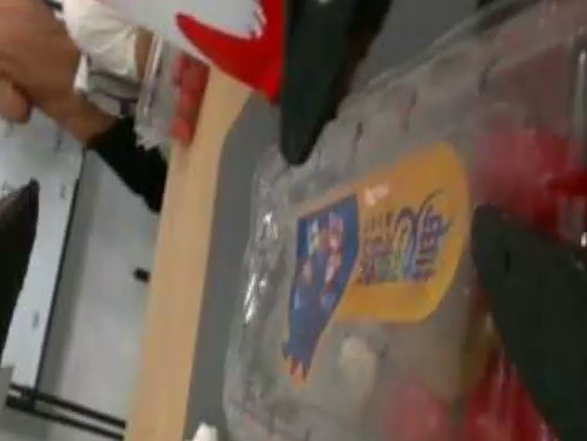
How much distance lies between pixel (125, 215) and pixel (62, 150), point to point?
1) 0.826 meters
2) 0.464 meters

2) 0.464 meters

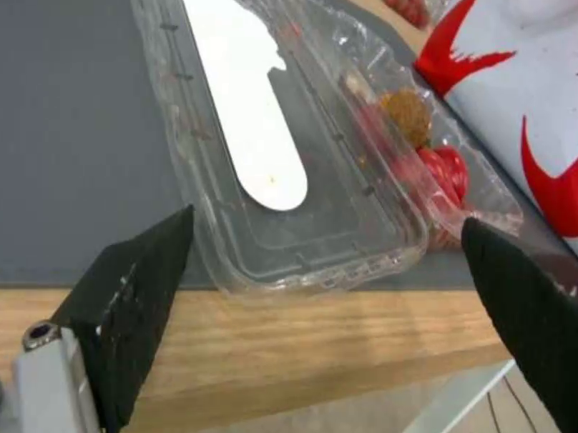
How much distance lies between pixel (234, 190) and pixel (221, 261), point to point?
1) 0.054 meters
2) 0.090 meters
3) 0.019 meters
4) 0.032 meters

4) 0.032 meters

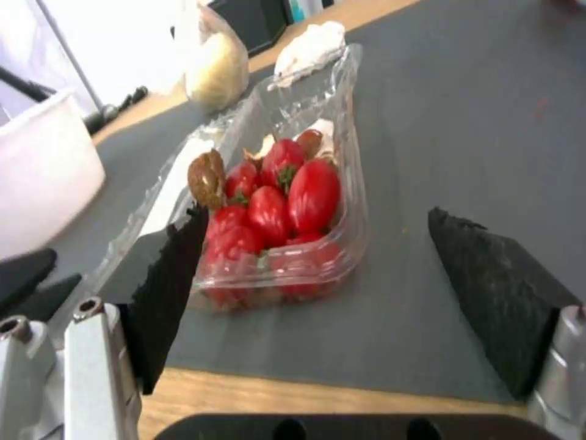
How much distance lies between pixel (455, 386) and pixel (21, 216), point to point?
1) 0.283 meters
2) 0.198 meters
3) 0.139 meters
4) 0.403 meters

4) 0.403 meters

